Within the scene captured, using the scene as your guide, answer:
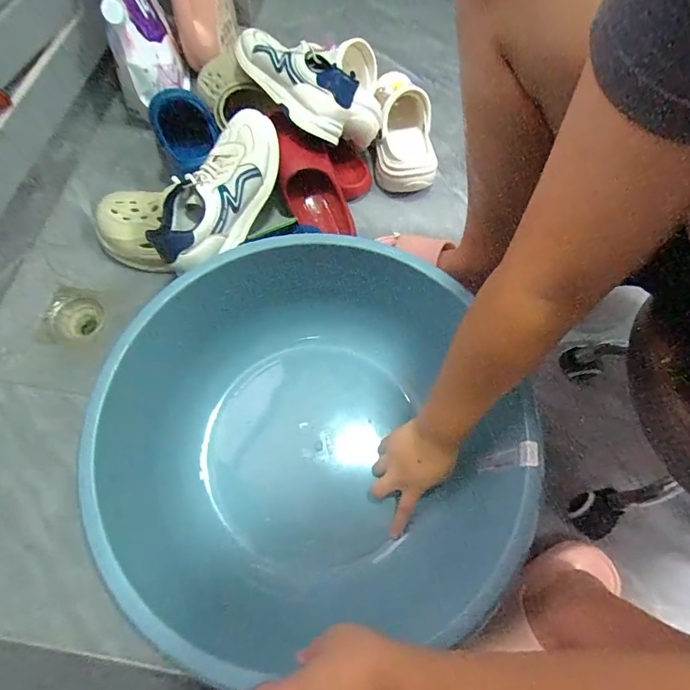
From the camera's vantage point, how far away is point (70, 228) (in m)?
0.723

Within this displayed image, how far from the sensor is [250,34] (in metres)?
0.658

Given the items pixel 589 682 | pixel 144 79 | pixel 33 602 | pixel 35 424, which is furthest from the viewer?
pixel 144 79

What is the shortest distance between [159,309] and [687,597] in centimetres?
75.4

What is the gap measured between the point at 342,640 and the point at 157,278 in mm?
586

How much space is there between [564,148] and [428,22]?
940mm

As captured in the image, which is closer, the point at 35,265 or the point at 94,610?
the point at 94,610

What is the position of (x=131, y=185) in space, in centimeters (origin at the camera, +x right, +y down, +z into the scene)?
(-42.5, -31.7, 83.5)

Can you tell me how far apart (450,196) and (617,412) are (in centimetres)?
45.4

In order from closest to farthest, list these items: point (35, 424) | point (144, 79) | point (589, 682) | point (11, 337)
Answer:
point (589, 682) < point (35, 424) < point (11, 337) < point (144, 79)

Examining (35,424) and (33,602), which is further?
(35,424)

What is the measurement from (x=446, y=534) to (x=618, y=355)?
32.3 cm

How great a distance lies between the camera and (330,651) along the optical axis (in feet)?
1.095

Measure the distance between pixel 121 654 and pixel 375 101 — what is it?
88.3 cm

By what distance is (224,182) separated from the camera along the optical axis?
56.7 centimetres

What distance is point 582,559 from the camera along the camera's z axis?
0.516m

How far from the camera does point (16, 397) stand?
1.993 ft

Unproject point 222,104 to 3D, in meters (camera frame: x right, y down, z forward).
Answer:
(-0.205, -0.404, 0.703)

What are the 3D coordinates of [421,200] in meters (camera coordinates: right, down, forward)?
(0.141, -0.266, 0.774)

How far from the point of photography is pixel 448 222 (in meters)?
0.755

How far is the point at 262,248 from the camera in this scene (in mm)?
505

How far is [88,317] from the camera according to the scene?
69.0 centimetres

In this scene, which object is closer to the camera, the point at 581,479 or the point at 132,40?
the point at 581,479
